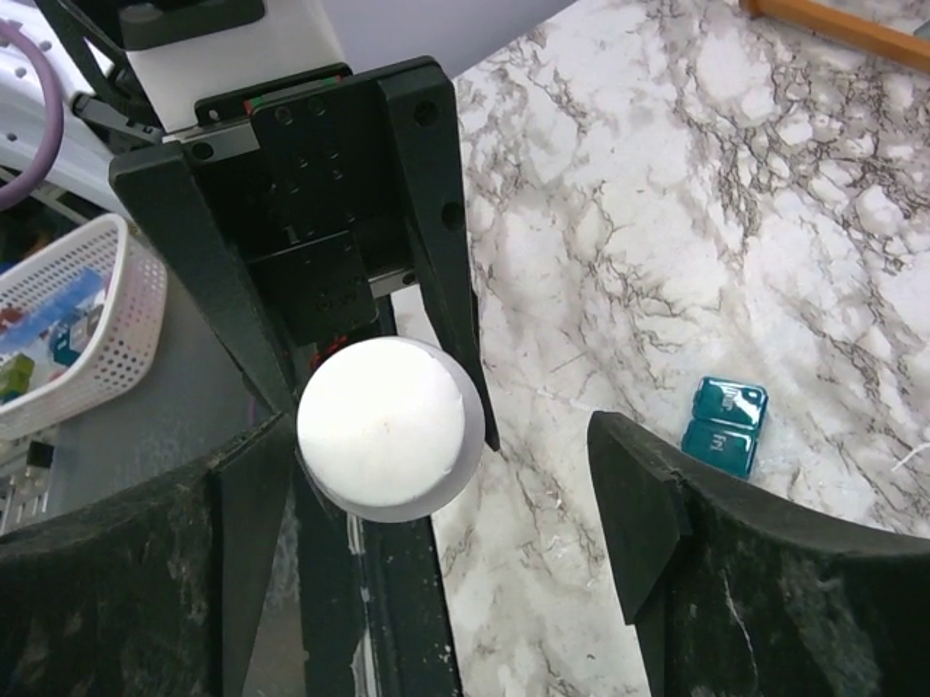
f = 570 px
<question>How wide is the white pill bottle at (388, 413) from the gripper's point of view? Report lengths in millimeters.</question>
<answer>Looks like 43 millimeters.</answer>
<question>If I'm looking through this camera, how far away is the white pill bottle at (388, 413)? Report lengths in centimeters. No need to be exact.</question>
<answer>Maybe 13 centimeters.</answer>
